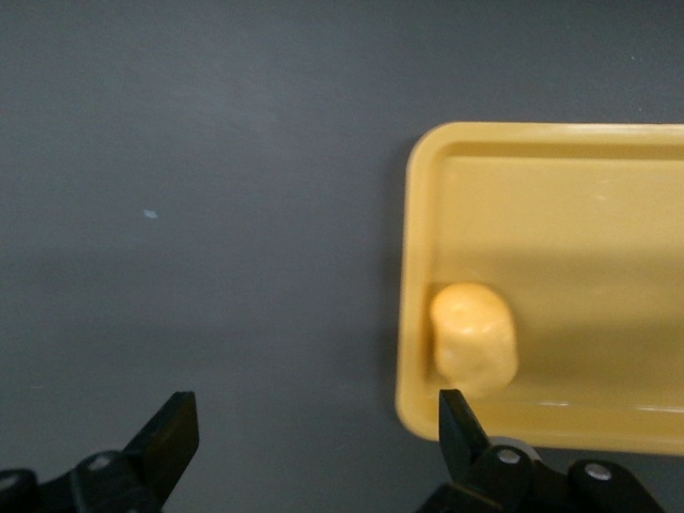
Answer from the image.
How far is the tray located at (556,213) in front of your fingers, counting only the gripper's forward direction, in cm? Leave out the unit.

16.9

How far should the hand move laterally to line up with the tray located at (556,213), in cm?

right by 17.6

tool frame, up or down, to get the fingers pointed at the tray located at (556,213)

up

